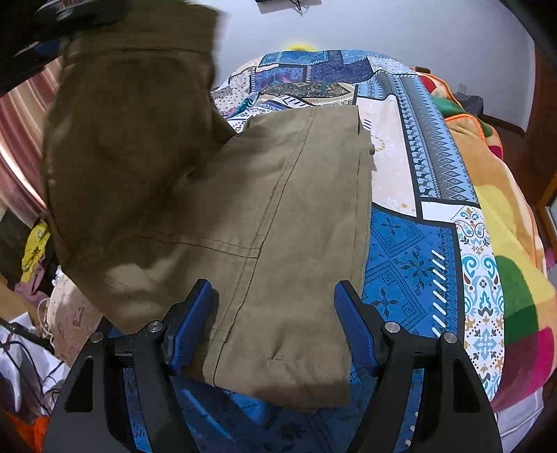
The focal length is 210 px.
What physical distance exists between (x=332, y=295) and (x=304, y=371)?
0.045 meters

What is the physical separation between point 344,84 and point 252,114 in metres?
0.242

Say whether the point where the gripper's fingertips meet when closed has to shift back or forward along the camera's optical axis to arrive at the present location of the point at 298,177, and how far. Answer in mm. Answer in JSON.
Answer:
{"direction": "forward", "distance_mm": 39}

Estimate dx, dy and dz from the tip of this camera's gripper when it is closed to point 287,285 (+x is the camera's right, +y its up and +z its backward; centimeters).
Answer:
(0.7, 0.6, 0.9)

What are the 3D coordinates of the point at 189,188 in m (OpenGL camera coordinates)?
(-0.068, 0.035, -0.166)

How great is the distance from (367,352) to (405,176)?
0.229 meters

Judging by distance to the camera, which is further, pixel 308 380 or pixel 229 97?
pixel 229 97

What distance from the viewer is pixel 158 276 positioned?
0.397ft

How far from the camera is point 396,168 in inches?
9.17

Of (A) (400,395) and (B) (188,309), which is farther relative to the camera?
(B) (188,309)

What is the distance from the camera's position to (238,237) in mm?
140

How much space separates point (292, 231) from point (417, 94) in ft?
1.428

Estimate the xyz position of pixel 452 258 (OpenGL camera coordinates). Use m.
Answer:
(0.157, -0.023, -0.139)

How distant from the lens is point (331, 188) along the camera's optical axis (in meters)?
0.160

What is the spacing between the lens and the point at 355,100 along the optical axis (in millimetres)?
345

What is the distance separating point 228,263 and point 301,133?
0.518 ft

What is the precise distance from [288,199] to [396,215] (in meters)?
0.112

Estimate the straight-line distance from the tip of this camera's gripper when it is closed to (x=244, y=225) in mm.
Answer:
48

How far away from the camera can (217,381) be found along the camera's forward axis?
8.5 cm

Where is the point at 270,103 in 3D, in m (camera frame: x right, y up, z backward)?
(-0.004, 0.223, -0.327)

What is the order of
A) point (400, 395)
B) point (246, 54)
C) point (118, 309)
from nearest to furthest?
point (400, 395) → point (118, 309) → point (246, 54)

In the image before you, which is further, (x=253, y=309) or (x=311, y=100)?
(x=311, y=100)

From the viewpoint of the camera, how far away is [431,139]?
0.240 m

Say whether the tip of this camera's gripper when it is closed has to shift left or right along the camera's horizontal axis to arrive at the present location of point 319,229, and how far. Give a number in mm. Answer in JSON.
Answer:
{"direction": "right", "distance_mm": 30}

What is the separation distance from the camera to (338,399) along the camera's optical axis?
0.076 metres

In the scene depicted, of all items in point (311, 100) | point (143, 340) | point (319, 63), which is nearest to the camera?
point (143, 340)

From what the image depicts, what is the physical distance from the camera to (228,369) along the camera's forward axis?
0.089 metres
